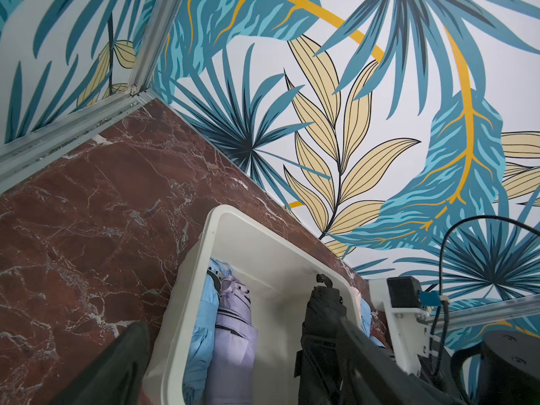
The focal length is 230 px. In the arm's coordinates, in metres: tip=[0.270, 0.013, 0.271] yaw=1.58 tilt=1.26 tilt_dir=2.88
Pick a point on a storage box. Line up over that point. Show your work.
Storage box: at (277, 270)
Where the gripper would land: (89, 377)
Gap right in the picture: about 0.219 m
Gap up in the picture: about 0.143 m
Picture right, in the arm's axes = (cos(yaw), sin(yaw)) = (cos(1.58), sin(1.58)) = (-0.009, 1.000)
Picture up, in the arm's axes = (-sin(yaw), cos(yaw)) = (-1.000, -0.009)
Move = gap right * picture right + gap up * picture up = 0.219 * (-0.009, 1.000) + 0.143 * (-1.000, -0.009) = (-0.145, 0.218) m
Target = tip + move = (0.270, 0.013) + (-0.145, 0.218) = (0.125, 0.231) m
Length of the move = sqrt((-0.145)^2 + 0.218^2) = 0.262 m
Lined up already (within 0.02 m)? 0.262 >= 0.02, so no
